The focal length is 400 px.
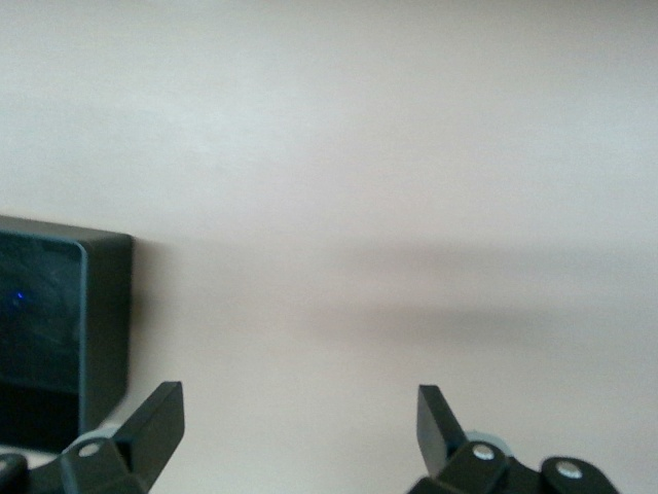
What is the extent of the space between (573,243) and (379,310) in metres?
0.236

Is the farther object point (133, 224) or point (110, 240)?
point (133, 224)

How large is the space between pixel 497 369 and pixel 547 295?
109mm

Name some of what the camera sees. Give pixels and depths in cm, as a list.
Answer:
- box (63, 340): 51.1 cm

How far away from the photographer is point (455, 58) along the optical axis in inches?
16.89

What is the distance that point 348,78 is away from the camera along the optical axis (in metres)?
0.440

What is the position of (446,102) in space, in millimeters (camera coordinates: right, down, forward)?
(127, -161, 438)

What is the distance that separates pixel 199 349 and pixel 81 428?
14.6 cm

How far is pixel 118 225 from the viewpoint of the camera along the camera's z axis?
487 millimetres

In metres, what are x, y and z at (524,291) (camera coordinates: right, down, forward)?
(0.228, 0.051, 0.468)

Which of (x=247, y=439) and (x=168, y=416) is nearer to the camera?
(x=168, y=416)

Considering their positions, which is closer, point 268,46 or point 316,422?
point 268,46

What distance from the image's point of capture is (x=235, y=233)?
48.0cm

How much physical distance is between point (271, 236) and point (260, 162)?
0.088 meters

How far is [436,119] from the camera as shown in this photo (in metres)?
0.441

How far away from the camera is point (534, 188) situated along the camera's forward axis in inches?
17.60

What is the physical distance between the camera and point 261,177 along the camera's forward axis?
466 millimetres

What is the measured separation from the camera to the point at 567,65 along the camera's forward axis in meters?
0.423
